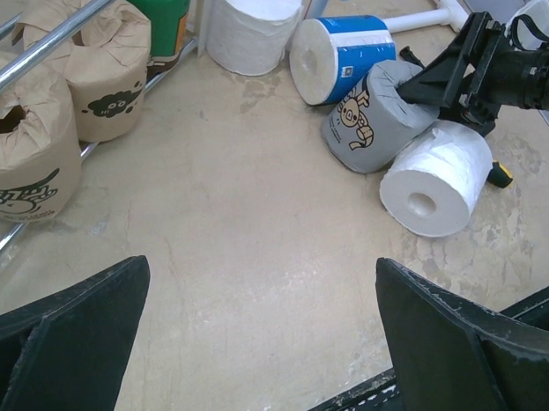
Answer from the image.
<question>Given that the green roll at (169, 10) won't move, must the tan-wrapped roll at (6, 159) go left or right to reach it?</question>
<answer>Right.</answer>
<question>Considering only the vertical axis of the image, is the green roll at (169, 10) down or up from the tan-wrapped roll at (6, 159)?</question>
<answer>Up.</answer>
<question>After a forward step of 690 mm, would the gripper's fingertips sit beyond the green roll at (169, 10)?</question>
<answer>Yes.</answer>
